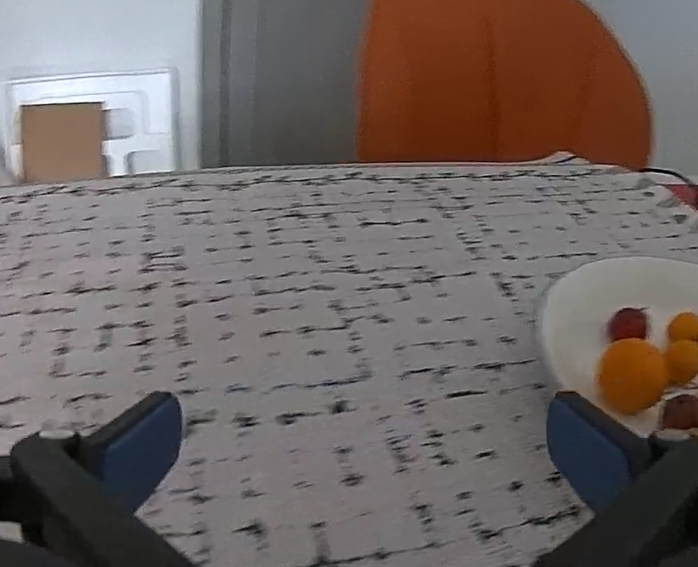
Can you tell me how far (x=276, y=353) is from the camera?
32.8cm

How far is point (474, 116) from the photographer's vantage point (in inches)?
32.84

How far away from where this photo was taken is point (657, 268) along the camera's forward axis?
14.66 inches

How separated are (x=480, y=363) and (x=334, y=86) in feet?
5.001

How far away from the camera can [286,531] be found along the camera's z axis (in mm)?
242

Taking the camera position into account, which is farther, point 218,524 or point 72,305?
point 72,305

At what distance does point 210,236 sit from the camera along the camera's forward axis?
17.20 inches

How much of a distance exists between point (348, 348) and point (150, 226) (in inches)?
7.63

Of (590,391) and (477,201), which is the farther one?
(477,201)

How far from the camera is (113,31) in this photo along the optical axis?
1.508 meters

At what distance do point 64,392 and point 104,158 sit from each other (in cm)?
151.0

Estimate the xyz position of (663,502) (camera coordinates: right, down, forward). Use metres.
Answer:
(0.041, 0.029, 0.074)

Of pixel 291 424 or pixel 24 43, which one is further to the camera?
pixel 24 43

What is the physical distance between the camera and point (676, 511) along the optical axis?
0.072m

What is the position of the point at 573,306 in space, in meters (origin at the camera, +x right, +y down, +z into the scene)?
(0.124, 0.014, 0.341)

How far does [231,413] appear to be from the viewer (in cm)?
29.2

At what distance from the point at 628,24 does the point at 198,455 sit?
1.361 metres
